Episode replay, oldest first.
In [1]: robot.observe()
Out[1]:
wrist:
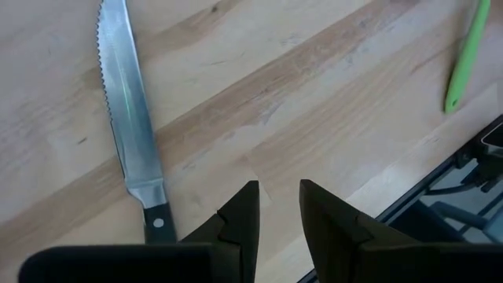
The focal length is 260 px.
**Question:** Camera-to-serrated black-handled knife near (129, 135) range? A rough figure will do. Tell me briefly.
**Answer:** About 14 cm.

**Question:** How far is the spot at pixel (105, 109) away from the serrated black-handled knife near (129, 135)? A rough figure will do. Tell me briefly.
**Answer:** Somewhere around 2 cm.

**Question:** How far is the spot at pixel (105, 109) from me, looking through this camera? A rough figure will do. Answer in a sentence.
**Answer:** It's roughly 13 cm from the lens.

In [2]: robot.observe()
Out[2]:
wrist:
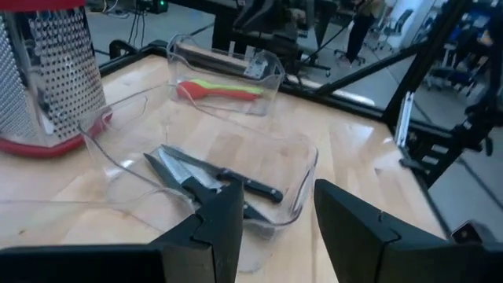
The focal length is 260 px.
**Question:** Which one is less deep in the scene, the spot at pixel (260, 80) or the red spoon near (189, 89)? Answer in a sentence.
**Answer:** The red spoon near (189, 89) is nearer.

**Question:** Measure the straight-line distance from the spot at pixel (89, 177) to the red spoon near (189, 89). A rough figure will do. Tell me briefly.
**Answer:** ~31 cm

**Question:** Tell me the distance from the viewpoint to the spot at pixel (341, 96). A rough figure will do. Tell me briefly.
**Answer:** Looks like 75 cm.

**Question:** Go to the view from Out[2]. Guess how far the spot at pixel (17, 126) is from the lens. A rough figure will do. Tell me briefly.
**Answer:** Roughly 31 cm.

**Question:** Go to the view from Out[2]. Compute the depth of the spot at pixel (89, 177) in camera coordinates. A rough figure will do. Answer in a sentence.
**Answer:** The depth is 33 cm.

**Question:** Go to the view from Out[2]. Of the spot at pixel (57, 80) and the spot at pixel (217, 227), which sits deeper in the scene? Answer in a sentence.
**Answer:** It would be the spot at pixel (57, 80).

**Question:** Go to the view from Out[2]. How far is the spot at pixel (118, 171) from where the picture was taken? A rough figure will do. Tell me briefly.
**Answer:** Somewhere near 35 cm.

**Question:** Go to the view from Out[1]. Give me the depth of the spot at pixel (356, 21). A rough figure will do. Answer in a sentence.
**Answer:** It's roughly 18 cm from the lens.

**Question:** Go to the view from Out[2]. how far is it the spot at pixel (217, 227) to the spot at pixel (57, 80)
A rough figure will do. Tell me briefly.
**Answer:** Around 35 cm, point to point.

